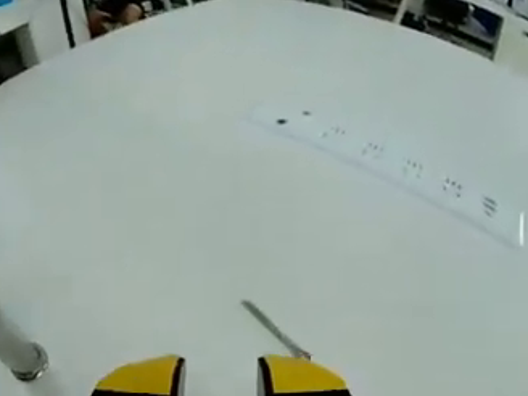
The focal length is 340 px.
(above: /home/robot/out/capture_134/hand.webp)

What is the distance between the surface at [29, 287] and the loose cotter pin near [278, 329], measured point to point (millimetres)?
Just about 170 mm.
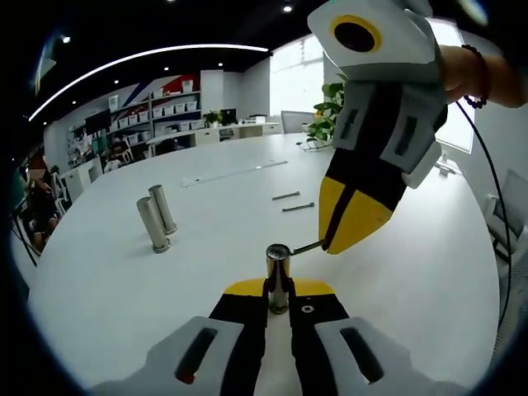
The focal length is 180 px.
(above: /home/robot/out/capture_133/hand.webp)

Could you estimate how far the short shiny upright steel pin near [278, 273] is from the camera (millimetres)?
95 mm or so.
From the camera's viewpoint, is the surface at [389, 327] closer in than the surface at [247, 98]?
Yep.
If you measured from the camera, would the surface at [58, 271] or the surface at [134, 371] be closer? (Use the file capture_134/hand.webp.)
the surface at [134, 371]
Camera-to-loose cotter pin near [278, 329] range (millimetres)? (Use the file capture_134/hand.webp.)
Close to 189 mm.
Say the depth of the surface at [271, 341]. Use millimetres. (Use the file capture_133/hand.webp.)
The depth is 94 mm.
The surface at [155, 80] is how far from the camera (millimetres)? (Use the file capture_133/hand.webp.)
About 3432 mm from the camera.
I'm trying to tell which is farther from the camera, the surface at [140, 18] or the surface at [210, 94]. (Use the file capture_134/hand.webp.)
The surface at [140, 18] sits farther back.
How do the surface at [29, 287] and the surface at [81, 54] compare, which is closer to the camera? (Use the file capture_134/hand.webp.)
Going with the surface at [29, 287].
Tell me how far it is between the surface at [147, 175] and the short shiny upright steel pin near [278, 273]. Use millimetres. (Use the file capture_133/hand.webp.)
That's roughly 557 mm.
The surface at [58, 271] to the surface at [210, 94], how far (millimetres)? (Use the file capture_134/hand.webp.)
Best guess: 267 mm.
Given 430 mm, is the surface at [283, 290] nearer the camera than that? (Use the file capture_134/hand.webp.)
Yep.
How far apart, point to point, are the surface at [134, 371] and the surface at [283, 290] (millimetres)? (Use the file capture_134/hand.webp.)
Around 132 mm.
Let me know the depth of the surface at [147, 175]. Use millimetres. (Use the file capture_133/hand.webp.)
451 mm or so.
